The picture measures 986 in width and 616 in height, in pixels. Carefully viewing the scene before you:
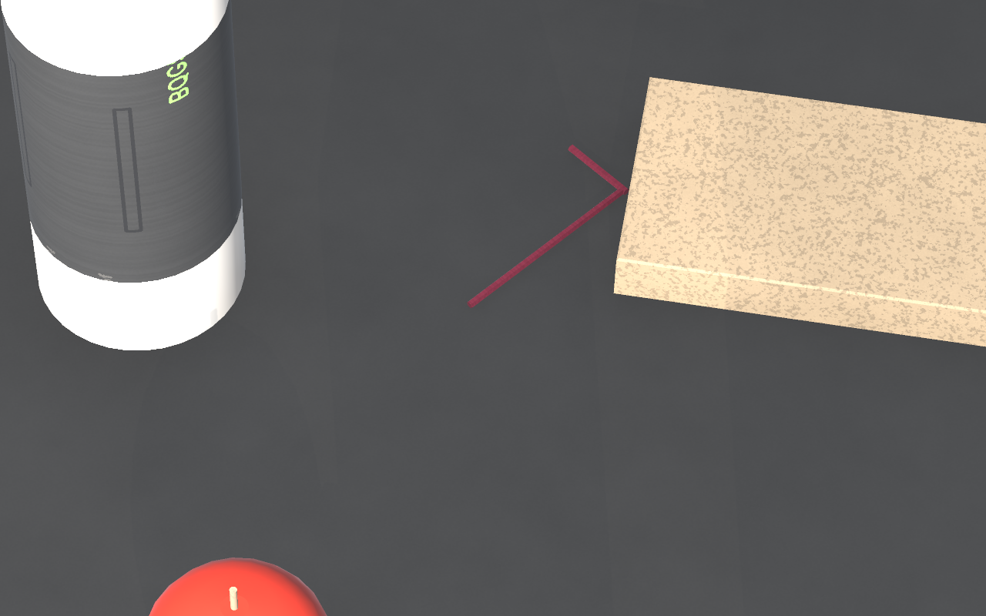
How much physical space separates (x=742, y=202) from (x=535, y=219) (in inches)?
3.07

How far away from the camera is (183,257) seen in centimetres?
121.1

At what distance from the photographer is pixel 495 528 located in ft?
3.945

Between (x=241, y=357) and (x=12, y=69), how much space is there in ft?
0.487

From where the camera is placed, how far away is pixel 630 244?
1253 millimetres

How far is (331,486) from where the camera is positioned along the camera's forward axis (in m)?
1.212

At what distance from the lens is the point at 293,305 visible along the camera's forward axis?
1259 mm

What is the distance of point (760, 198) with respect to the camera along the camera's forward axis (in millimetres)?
1268

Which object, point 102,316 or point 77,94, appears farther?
point 102,316

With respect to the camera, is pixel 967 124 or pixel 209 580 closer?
pixel 209 580

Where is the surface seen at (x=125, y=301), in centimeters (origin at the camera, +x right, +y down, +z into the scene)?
(-13.0, -0.2, 122.2)

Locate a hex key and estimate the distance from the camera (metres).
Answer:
(564, 232), 1.279 metres

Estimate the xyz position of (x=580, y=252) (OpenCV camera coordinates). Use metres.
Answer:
(0.032, -0.020, 1.277)

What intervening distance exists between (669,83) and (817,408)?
14.5 cm

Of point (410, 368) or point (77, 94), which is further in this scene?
point (410, 368)

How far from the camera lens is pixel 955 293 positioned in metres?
1.243

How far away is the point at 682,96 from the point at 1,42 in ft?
0.864

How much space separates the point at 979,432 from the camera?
1.232 m
